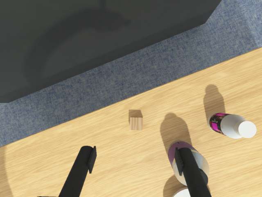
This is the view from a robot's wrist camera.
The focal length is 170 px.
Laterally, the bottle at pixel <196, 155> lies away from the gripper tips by 11.7 cm right.
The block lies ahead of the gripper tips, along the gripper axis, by 22.7 cm.
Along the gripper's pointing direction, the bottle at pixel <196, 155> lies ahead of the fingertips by 12.7 cm.
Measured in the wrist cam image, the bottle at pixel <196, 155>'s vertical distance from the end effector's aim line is 11.6 cm down.
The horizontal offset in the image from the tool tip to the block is 0.2 cm right.
